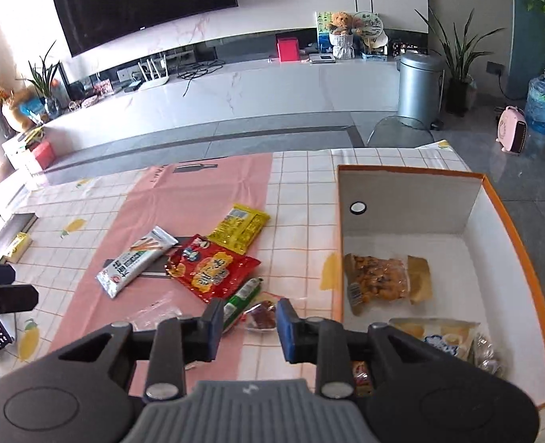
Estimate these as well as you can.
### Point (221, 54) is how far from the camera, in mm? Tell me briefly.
The camera is separated from point (221, 54) by 1767 millimeters.

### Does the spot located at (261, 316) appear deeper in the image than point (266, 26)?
no

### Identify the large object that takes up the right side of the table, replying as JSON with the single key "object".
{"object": "open box"}

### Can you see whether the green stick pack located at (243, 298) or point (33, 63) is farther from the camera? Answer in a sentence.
Between the green stick pack located at (243, 298) and point (33, 63), the greater distance from the camera belongs to point (33, 63).

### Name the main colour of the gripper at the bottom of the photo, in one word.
Black

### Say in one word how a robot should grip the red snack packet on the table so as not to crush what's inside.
Gently

